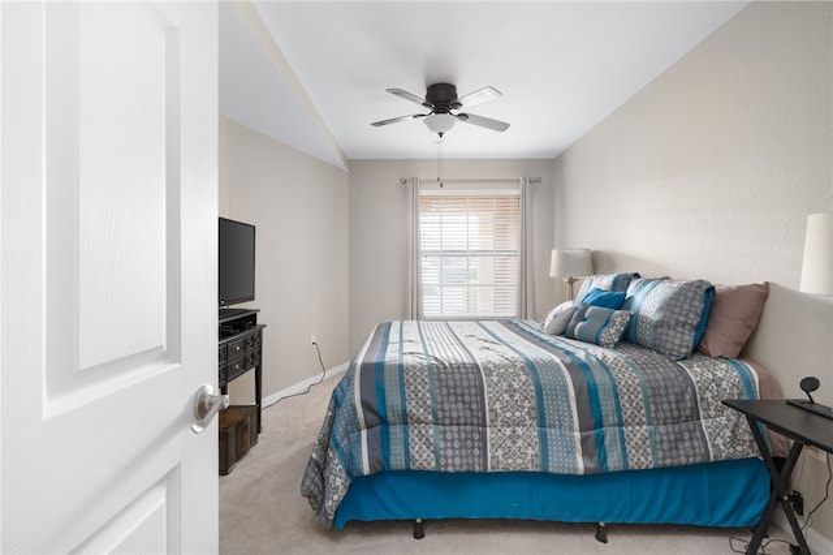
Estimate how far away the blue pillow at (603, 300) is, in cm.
267.2
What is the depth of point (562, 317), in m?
2.76
